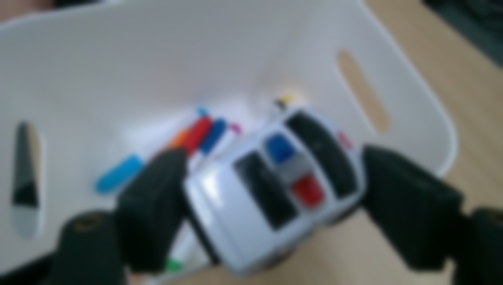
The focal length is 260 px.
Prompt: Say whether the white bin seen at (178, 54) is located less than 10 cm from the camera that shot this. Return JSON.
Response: {"answer": false}

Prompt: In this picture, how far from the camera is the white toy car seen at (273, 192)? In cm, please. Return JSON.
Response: {"answer_cm": 7.9}

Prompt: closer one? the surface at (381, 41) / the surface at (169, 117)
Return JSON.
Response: {"answer": "surface at (381, 41)"}

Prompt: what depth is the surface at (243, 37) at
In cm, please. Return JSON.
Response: {"answer_cm": 24.4}

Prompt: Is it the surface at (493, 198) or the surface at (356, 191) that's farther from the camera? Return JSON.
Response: {"answer": "surface at (493, 198)"}

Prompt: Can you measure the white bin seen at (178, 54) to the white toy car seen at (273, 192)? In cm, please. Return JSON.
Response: {"answer_cm": 20.0}

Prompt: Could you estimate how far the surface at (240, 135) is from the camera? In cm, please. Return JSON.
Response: {"answer_cm": 29.8}

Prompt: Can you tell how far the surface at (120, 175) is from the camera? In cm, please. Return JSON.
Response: {"answer_cm": 25.4}

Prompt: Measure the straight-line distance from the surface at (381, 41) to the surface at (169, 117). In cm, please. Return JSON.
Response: {"answer_cm": 22.1}

